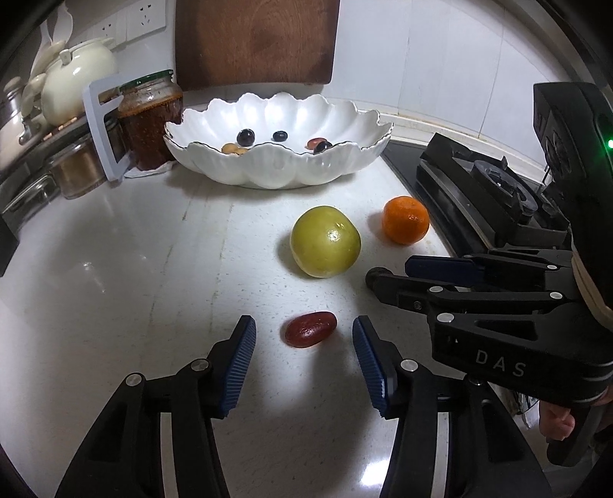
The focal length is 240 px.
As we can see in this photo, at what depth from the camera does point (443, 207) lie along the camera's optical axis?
24.2 centimetres

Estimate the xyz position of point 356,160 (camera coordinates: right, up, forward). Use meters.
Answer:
(0.049, 0.093, 0.203)

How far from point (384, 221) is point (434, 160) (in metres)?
0.176

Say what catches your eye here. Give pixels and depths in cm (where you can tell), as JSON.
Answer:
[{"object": "red date", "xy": [310, 334], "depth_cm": 12.9}, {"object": "sauce jar", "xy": [149, 118], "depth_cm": 21.9}, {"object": "orange", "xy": [405, 220], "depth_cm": 18.0}, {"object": "green apple", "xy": [326, 241], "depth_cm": 14.2}, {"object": "white scalloped bowl", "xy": [276, 168], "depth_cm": 18.2}, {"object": "cream teapot", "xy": [77, 84]}]

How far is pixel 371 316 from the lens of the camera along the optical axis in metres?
0.152

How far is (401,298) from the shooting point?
0.399 feet

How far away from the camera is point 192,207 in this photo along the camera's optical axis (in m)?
0.222

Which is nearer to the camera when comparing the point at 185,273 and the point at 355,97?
the point at 185,273

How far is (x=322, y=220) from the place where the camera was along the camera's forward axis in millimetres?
147

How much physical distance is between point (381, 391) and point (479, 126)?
645 mm

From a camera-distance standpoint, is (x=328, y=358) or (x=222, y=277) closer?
(x=328, y=358)

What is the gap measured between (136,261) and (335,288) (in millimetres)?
174

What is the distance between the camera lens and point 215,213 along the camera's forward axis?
0.707 ft

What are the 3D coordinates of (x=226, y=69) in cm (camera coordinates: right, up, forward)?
(-12.7, 31.4, 27.7)

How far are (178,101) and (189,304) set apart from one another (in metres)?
0.286

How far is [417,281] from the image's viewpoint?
11.5 cm

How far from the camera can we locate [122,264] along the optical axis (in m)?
0.168

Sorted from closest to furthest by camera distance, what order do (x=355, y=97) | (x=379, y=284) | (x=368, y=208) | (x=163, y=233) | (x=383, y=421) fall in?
1. (x=383, y=421)
2. (x=379, y=284)
3. (x=163, y=233)
4. (x=368, y=208)
5. (x=355, y=97)
